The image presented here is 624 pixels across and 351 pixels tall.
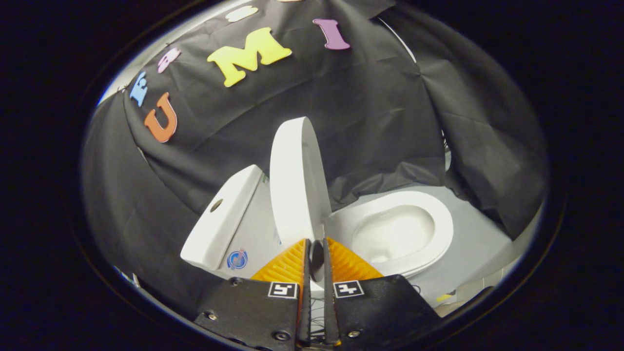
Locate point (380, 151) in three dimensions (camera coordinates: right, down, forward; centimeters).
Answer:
(43.8, -20.8, 100.9)

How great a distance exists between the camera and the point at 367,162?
41.64 inches

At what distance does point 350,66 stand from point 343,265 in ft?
3.11

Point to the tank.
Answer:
[222,220]

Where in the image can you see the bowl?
(392, 232)

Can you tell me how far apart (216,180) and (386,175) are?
3.903ft

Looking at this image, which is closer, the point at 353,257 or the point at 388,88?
the point at 353,257

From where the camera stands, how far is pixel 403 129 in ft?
2.90

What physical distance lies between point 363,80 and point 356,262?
943 millimetres

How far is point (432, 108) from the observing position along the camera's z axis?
670mm

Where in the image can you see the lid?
(294, 180)

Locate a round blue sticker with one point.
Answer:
(237, 259)

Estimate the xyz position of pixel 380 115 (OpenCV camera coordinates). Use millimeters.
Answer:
(400, -447, 860)

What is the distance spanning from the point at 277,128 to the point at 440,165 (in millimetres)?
1163

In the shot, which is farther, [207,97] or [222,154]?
[222,154]

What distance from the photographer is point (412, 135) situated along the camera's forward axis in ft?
2.86

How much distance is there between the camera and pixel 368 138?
957 millimetres

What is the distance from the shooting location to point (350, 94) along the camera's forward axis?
2.482ft

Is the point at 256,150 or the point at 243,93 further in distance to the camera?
the point at 256,150

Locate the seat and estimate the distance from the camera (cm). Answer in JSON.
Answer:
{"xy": [441, 229], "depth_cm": 30.5}

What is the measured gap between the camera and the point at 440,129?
0.74 m

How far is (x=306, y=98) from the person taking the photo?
2.416 feet
